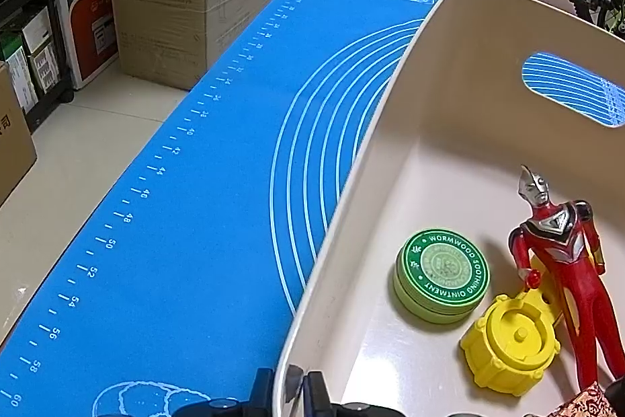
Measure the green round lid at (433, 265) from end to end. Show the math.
Actual size ≈ 4.7 cm
Opposite edges: (404, 246), (481, 297)
Apparent size = √((481 - 404)² + (297 - 246)²) = 92 px
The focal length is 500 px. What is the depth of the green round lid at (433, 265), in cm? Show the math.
Depth = focal length · actual size / apparent size = 500 · 4.7 / 92 = 25.5 cm
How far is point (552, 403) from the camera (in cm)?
23.0
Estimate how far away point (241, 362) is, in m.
0.232
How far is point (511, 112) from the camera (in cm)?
30.1
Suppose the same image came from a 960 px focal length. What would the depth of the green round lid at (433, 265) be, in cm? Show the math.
Depth = focal length · actual size / apparent size = 960 · 4.7 / 92 = 49.0 cm
